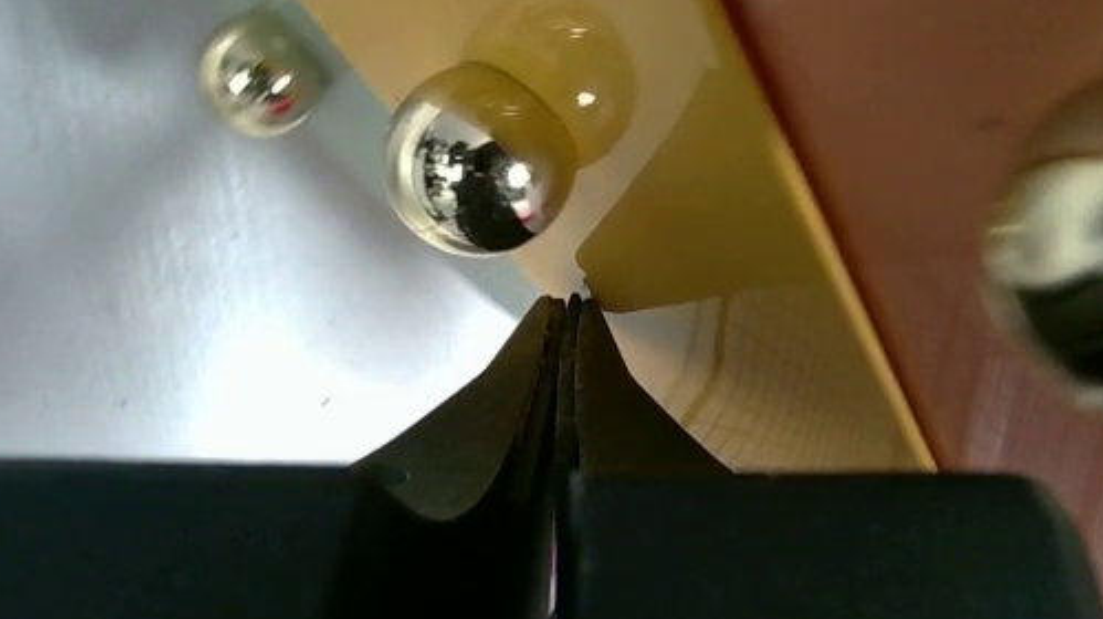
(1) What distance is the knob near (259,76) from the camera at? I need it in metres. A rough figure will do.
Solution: roughly 0.20 metres
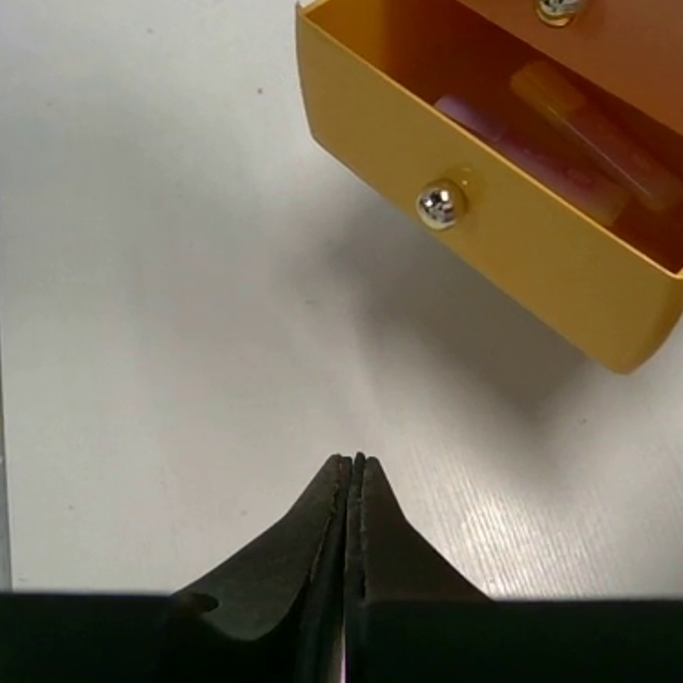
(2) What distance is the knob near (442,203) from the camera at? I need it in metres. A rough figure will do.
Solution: roughly 0.32 metres
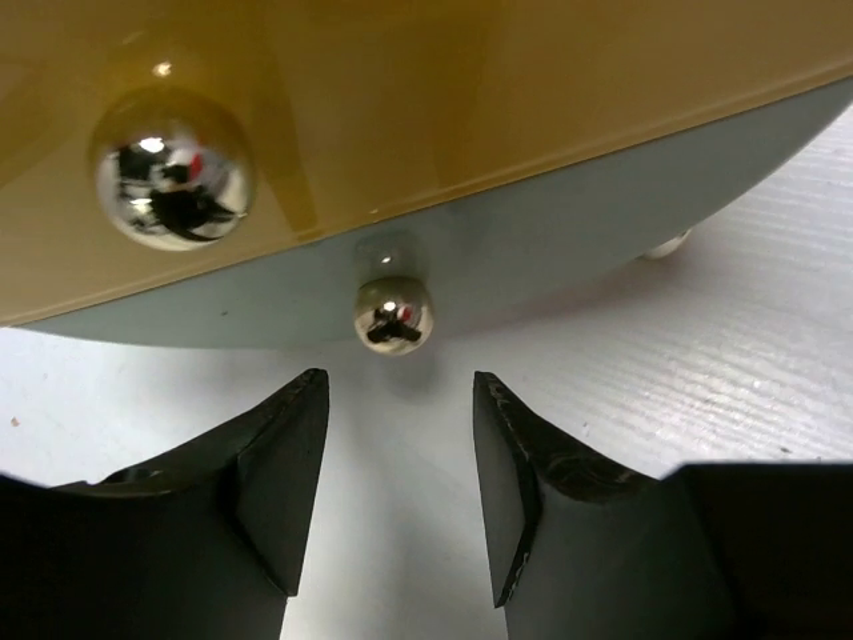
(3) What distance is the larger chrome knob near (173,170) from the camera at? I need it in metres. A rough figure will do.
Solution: roughly 0.07 metres
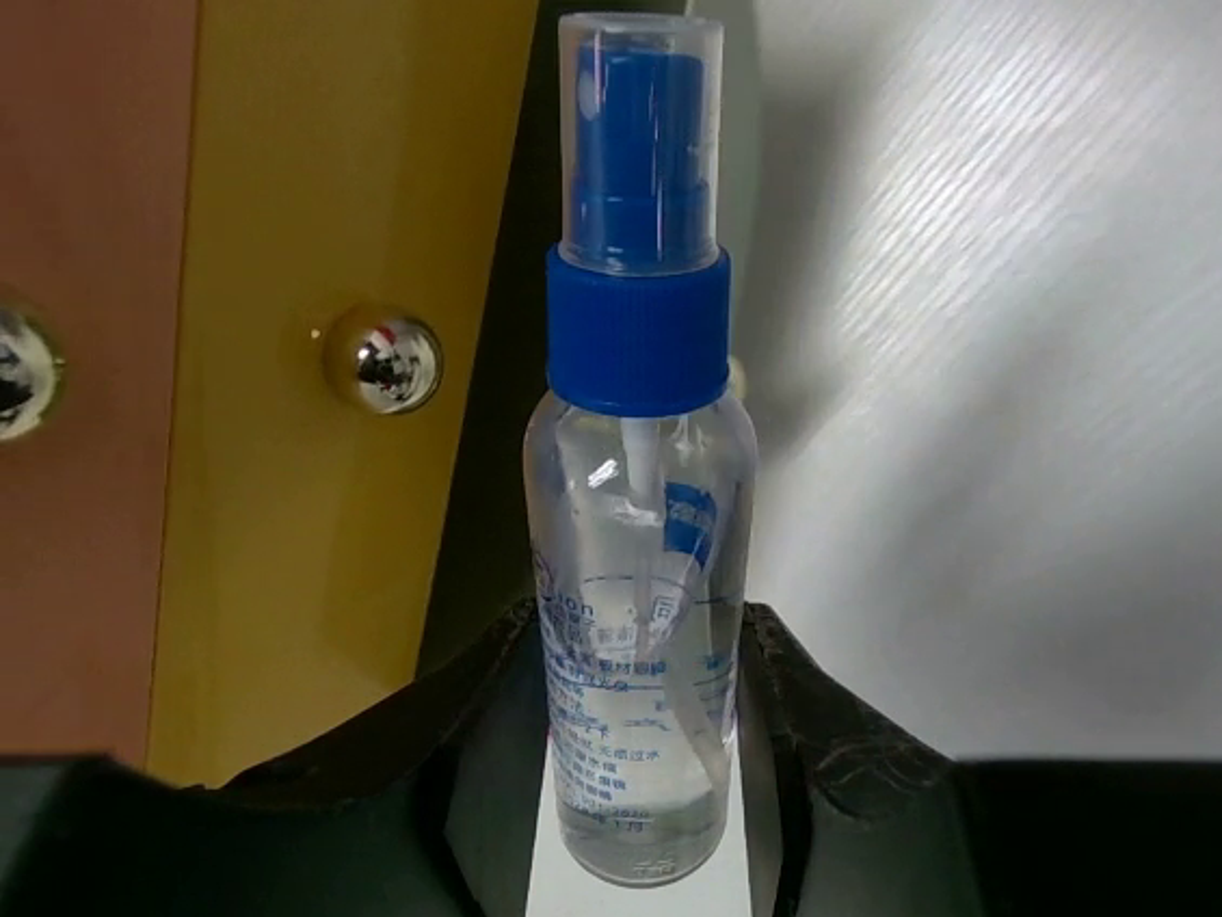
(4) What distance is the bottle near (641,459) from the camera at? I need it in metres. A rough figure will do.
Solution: roughly 0.11 metres
